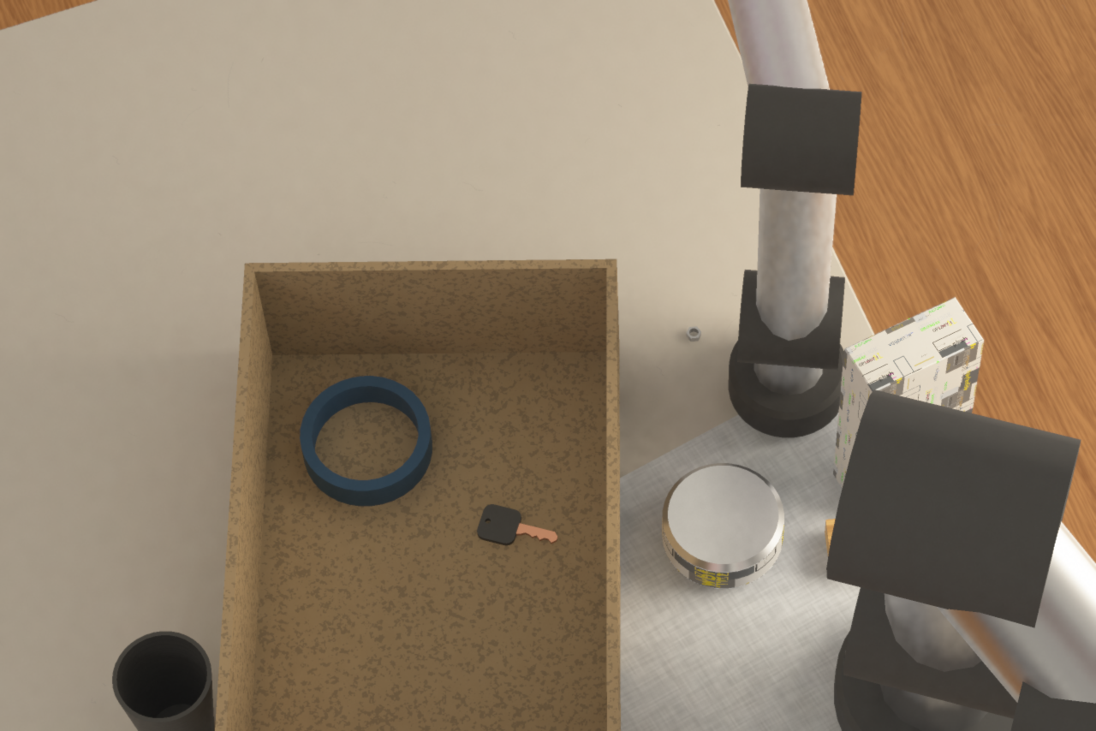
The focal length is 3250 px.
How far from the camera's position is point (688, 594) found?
2264 millimetres

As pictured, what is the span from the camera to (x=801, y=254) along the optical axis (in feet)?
6.910

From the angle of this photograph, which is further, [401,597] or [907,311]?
[907,311]

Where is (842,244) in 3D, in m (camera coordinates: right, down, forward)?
(0.306, -0.126, 3.369)

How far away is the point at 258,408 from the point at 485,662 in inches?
9.45

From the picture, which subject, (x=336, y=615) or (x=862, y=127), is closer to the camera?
(x=336, y=615)

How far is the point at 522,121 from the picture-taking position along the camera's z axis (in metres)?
2.466

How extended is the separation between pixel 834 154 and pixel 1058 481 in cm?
34.1

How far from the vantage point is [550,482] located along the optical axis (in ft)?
7.573

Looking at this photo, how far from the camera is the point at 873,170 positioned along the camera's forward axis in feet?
11.196

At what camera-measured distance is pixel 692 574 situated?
2.256 metres

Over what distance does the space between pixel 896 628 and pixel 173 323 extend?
0.647 m

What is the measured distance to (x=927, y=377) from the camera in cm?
215.5

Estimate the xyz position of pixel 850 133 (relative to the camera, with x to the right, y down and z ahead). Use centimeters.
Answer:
(18.4, -14.1, 197.8)

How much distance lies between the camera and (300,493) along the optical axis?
231.1cm

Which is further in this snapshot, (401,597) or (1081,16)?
(1081,16)

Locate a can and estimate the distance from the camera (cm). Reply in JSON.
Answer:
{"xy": [723, 525], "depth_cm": 225.1}

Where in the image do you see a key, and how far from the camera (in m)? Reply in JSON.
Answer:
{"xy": [508, 526], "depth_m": 2.288}

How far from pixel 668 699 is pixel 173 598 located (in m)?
0.355
